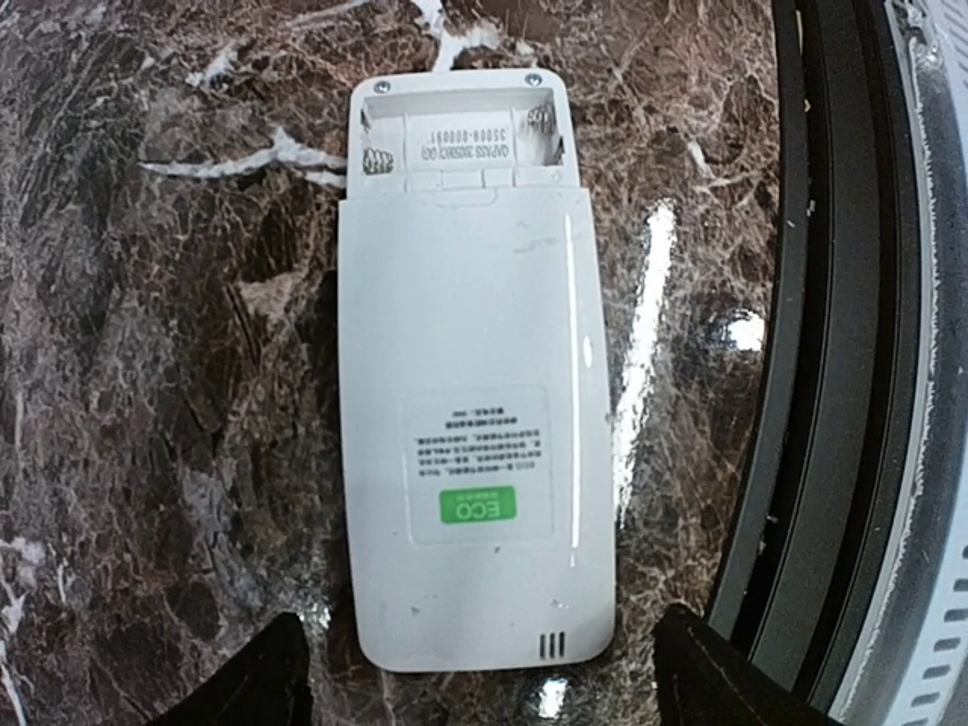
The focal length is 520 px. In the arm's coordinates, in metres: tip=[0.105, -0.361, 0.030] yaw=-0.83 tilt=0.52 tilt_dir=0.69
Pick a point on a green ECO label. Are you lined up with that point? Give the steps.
Green ECO label: pixel (495, 502)
Where the gripper would land: (483, 631)
Offset right in the image: about 0.002 m
Offset up in the image: about 0.028 m
Image right, in the arm's axes = (cos(yaw), sin(yaw)) = (cos(-0.83), sin(-0.83)) = (0.675, -0.738)
Image up, in the arm's axes = (-sin(yaw), cos(yaw)) = (0.738, 0.675)
Move = offset right * image right + offset up * image up = 0.002 * (0.675, -0.738) + 0.028 * (0.738, 0.675) = (0.022, 0.017) m
Target = tip + move = (0.105, -0.361) + (0.022, 0.017) = (0.127, -0.344) m
Length of the move = sqrt(0.022^2 + 0.017^2) = 0.028 m
Lined up (within 0.02 m)? 0.028 >= 0.02, so no
